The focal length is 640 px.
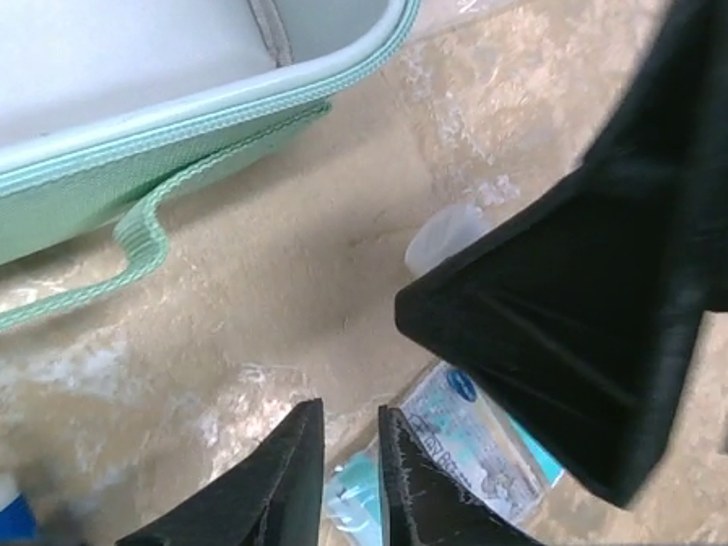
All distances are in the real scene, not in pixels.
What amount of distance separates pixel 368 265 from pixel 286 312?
35 mm

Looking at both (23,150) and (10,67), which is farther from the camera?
(10,67)

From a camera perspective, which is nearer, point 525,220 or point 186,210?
point 525,220

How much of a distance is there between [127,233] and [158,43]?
3.19 inches

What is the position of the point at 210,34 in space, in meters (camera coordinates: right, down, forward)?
(-0.047, -0.073, 0.202)

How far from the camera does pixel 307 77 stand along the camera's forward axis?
0.134 metres

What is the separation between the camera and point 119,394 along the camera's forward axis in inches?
7.44

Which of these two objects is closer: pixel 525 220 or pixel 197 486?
pixel 525 220

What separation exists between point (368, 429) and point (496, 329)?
9.3 centimetres

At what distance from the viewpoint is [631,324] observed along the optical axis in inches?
4.77

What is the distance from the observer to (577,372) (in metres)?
0.131

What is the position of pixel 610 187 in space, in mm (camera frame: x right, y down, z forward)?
(43, -15, 110)

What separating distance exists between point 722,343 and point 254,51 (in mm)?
271

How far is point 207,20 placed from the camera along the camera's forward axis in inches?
7.94

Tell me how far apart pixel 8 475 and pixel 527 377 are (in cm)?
13.6

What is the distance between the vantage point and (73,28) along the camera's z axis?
0.184 metres

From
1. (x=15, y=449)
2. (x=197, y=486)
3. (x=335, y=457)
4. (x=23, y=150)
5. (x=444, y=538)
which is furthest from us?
(x=335, y=457)

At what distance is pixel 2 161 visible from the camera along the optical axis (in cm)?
10.8

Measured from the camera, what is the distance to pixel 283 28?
207 mm

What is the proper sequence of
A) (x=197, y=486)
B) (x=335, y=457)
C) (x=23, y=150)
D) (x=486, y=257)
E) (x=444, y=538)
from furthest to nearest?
(x=335, y=457)
(x=197, y=486)
(x=486, y=257)
(x=23, y=150)
(x=444, y=538)

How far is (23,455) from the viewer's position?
176mm

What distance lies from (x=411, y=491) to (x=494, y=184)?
188 mm

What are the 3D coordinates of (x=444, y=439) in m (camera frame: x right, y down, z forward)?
(0.030, 0.061, 0.228)
